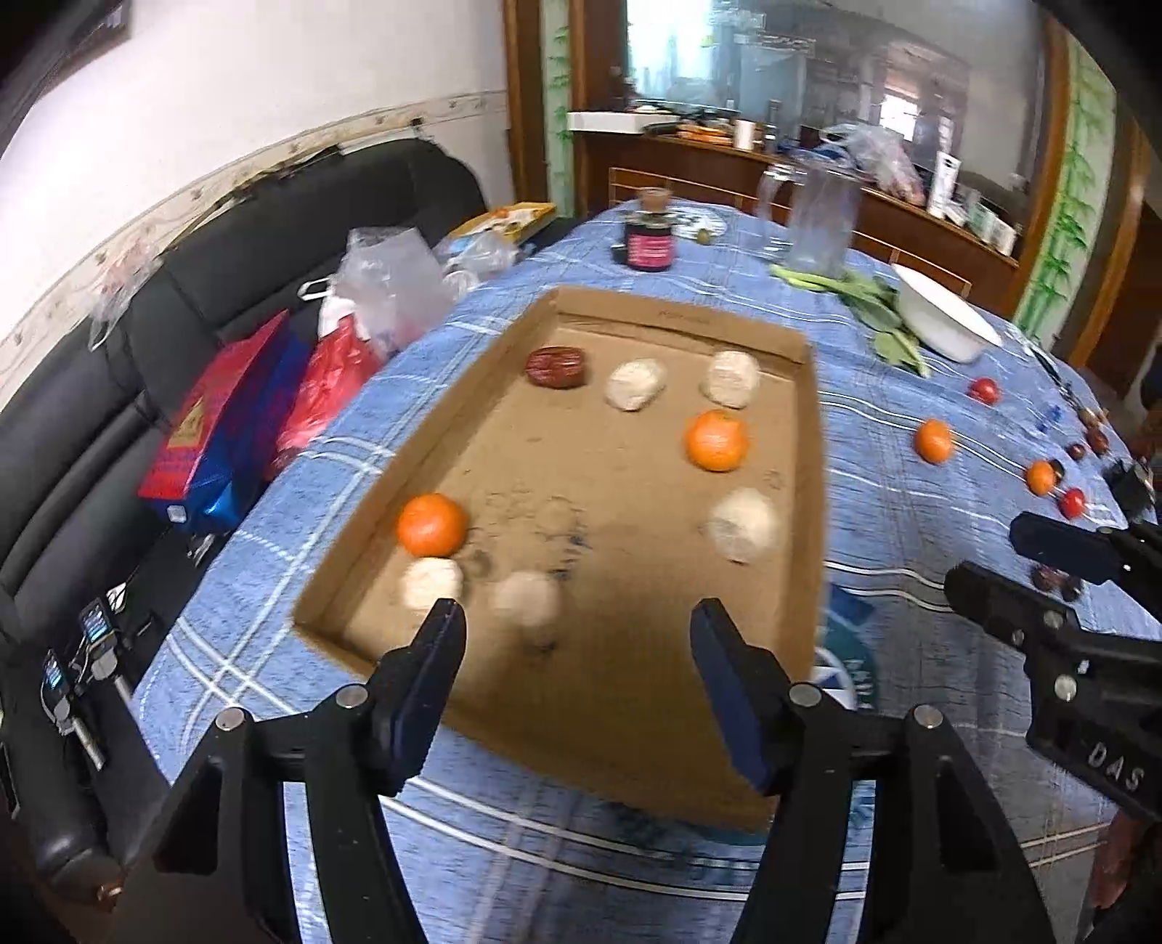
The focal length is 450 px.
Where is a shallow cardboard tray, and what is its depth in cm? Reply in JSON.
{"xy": [813, 509], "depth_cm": 20.0}
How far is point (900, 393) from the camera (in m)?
0.301
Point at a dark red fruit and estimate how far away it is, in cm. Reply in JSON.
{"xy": [555, 364], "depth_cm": 28.0}
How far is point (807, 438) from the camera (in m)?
0.241
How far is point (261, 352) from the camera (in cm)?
51.6
